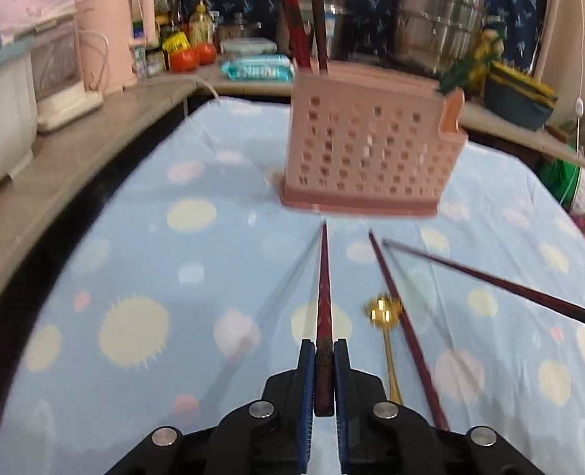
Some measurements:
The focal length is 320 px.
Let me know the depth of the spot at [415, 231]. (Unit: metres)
0.326 metres

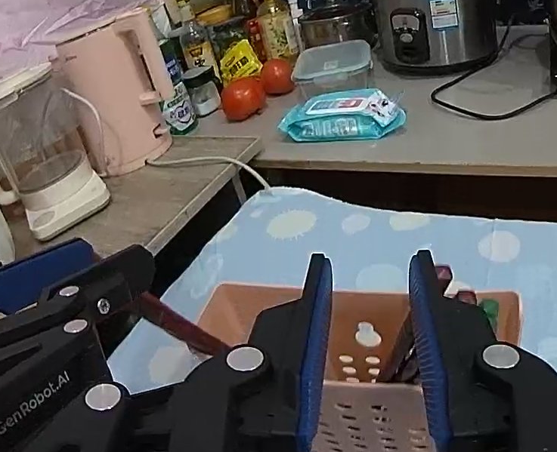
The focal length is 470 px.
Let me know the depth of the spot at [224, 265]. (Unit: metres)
0.557 metres

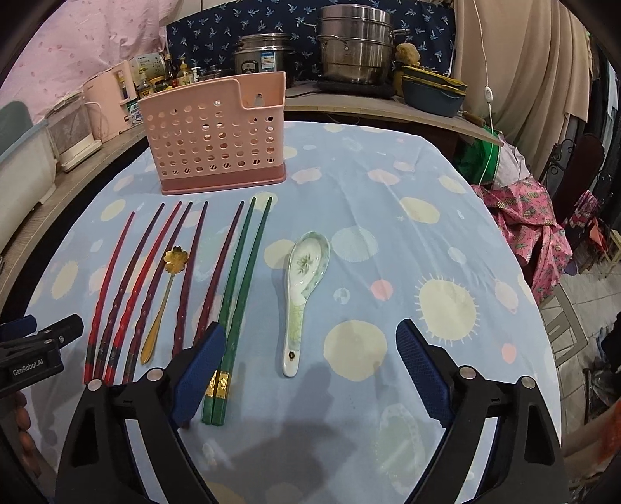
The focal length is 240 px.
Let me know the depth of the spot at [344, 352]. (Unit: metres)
0.164 metres

